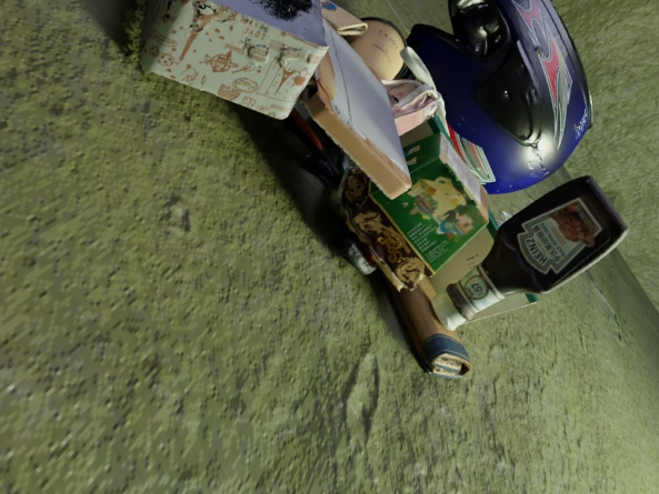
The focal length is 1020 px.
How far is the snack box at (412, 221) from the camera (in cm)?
95.1
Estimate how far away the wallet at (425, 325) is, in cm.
99.6
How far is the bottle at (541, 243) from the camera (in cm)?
96.4
